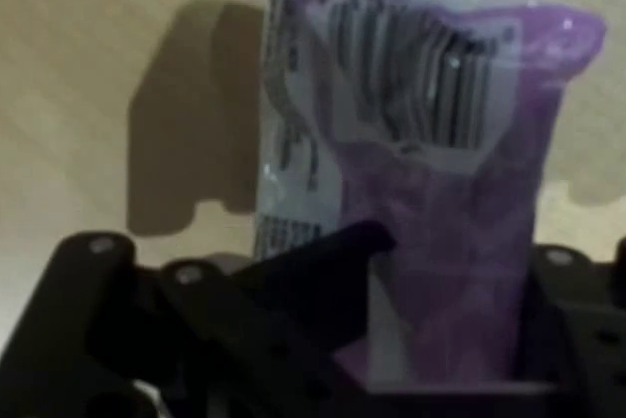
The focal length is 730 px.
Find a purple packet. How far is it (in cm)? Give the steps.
Pixel: (422, 65)
Edges: (262, 141), (535, 212)
Apparent size = sqrt((535 - 262)^2 + (212 - 141)^2) = 282 px
True size ≈ 5.2 cm
Distance from the camera = focal length * true size / apparent size = 730 * 5.2 / 282 = 13.5 cm
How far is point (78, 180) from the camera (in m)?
0.164
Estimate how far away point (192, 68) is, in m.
0.162
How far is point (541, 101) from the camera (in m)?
0.122
